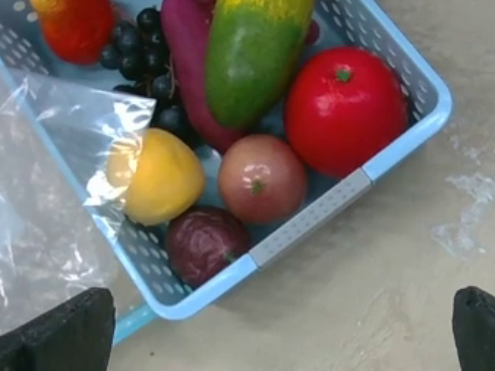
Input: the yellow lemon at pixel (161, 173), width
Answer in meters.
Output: 0.050 meters
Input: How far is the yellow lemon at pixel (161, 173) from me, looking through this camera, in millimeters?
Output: 350 millimeters
